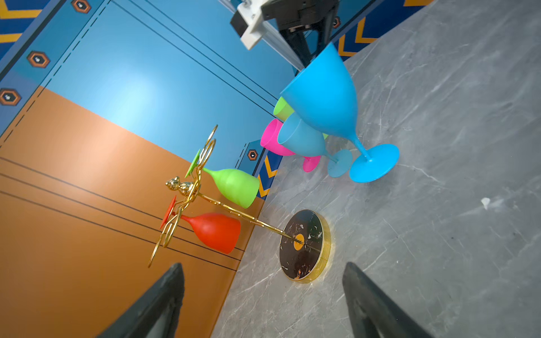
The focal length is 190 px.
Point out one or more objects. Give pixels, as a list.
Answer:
- wine glass rack (304, 246)

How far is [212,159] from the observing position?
2.352ft

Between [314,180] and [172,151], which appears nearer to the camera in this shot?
[314,180]

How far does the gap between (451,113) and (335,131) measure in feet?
0.717

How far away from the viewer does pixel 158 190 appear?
63.8 centimetres

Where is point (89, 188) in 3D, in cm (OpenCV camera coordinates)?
(-52.0, 6.4, 56.4)

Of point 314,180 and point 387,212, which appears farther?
point 314,180

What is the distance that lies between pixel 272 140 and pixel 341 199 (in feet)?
0.710

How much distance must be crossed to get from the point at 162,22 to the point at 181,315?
0.951 meters

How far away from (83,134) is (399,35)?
92.3 centimetres

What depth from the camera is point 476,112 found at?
280 mm

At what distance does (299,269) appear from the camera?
410mm

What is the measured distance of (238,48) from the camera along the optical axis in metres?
0.770

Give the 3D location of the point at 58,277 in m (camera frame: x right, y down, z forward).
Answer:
(-0.576, 0.293, 0.531)

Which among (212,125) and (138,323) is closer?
(138,323)

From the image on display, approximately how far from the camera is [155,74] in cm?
64.8

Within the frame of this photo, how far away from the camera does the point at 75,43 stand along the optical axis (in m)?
0.565

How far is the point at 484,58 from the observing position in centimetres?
30.3
